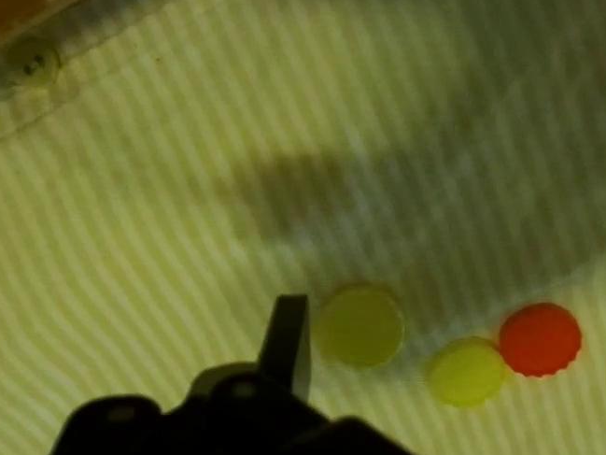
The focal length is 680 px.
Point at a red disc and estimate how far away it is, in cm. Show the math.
Location: (541, 338)
Edges: (503, 360), (576, 320)
Span in the image = sqrt((576 - 503)^2 + (360 - 320)^2) = 83 px
Real span: about 3.2 cm
Distance from the camera = focal length * real span / span in the image = 680 * 3.2 / 83 = 26.2 cm
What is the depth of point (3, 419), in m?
0.28
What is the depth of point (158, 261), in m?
0.25
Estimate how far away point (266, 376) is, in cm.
11.9
